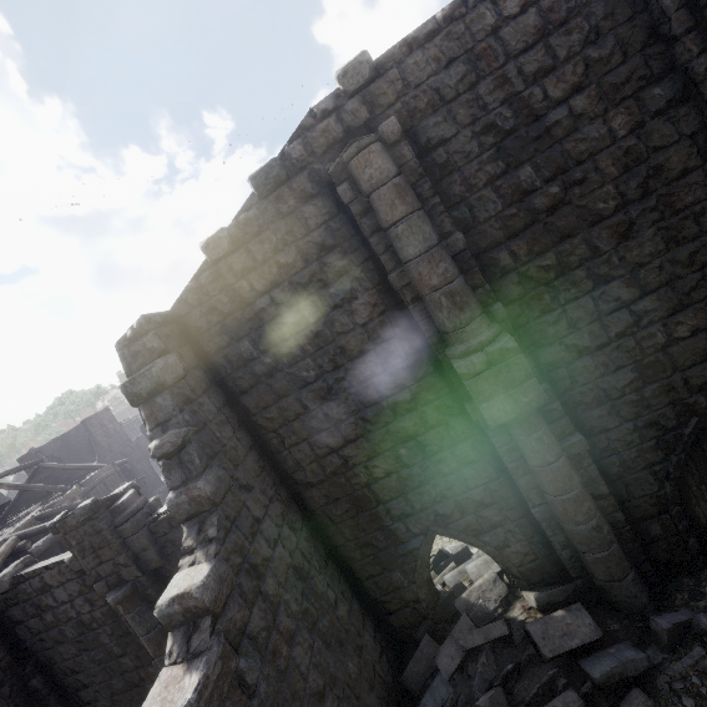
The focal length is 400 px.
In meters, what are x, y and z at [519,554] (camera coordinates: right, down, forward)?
(3.22, 3.91, 8.14)

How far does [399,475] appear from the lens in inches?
314

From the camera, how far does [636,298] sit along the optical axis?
668 cm

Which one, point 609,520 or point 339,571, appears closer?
point 609,520

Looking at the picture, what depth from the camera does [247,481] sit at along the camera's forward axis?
718 cm

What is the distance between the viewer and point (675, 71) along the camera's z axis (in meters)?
5.85

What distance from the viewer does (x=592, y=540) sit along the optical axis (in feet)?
23.5

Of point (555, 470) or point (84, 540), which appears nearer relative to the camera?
point (555, 470)

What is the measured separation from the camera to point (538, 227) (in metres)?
6.59

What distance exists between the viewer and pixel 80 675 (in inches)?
413

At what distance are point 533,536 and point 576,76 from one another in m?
7.96

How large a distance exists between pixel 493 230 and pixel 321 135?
130 inches

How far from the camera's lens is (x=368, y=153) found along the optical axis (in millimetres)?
6039

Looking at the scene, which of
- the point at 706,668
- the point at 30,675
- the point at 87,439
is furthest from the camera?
the point at 87,439

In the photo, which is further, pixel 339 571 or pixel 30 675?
pixel 30 675

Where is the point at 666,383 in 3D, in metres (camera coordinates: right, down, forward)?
(5.22, 0.48, 6.96)

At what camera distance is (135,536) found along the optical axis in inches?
348

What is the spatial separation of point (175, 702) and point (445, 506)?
528 centimetres

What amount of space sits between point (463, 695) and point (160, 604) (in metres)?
5.56

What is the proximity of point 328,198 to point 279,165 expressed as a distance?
1.00m

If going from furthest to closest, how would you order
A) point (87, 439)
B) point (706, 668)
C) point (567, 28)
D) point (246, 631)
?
point (87, 439), point (706, 668), point (567, 28), point (246, 631)

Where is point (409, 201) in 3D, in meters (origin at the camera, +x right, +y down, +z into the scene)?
(0.85, -2.38, 6.16)

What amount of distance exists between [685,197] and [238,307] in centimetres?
749
